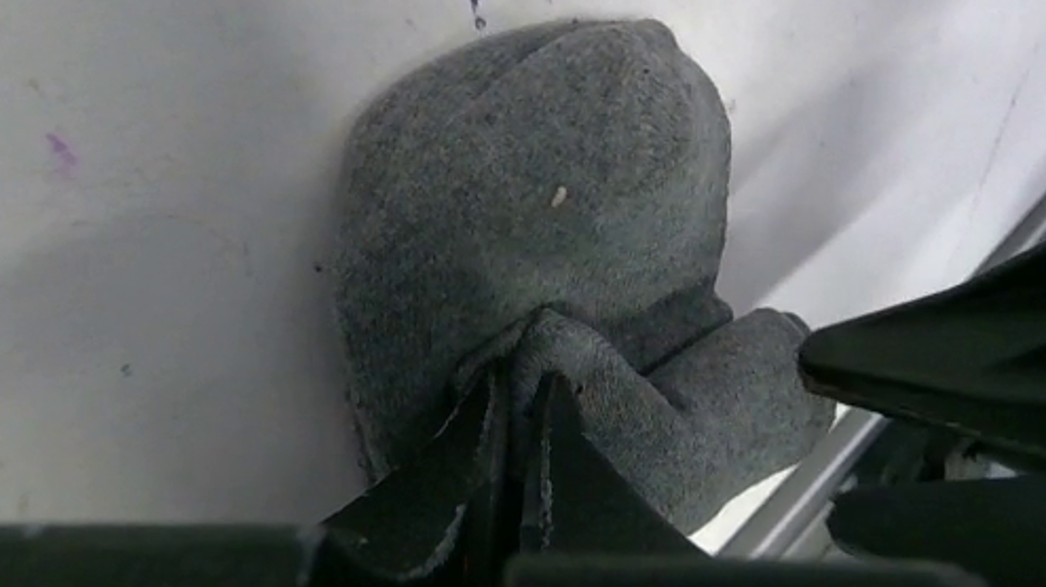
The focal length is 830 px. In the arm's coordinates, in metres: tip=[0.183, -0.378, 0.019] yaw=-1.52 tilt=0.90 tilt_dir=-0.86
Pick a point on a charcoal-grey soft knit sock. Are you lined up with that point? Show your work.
Charcoal-grey soft knit sock: pixel (535, 184)
Spot straight below the gripper: (487, 366)
Offset right in the image ≈ -0.004 m
Offset up in the image ≈ 0.039 m
Image right, in the arm's axes = (cos(yaw), sin(yaw)) = (cos(-1.52), sin(-1.52)) = (0.051, -0.999)
Image up, in the arm's axes = (-sin(yaw), cos(yaw)) = (0.999, 0.051)
Move = offset right × image right + offset up × image up = -0.004 × (0.051, -0.999) + 0.039 × (0.999, 0.051) = (0.039, 0.006) m
New position = tip + move = (0.183, -0.378) + (0.039, 0.006) = (0.222, -0.372) m
Distance to move = √(0.039² + 0.006²) = 0.039 m
Lined up (within 0.02 m)? 0.039 ≥ 0.02, so no
